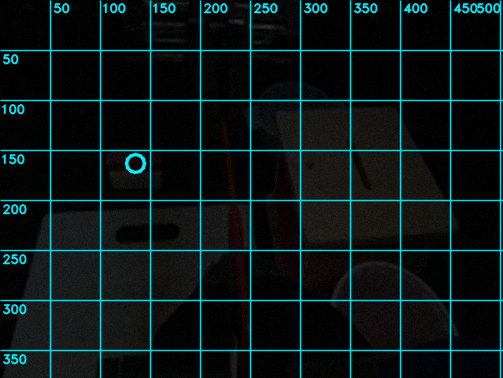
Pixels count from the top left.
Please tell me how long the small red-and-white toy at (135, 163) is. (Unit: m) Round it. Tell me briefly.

Around 0.07 m long.

